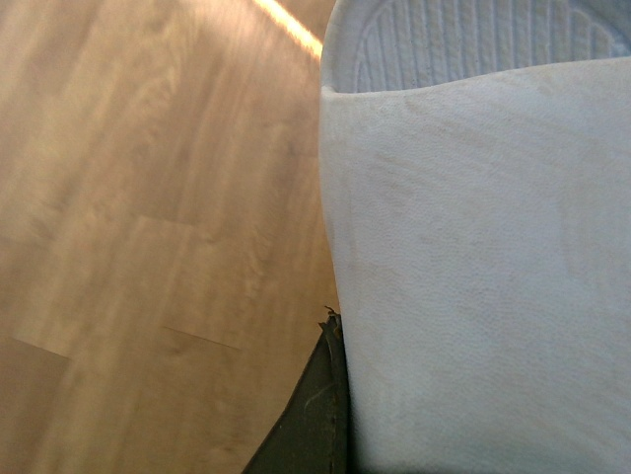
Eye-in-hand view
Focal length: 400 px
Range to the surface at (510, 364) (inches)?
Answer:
2.5 in
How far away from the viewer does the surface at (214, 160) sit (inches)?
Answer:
20.8 in
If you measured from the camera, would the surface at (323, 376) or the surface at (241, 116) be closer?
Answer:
the surface at (323, 376)
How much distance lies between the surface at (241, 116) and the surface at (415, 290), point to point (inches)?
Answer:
20.4 in
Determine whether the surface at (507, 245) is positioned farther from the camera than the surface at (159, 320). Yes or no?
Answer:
no
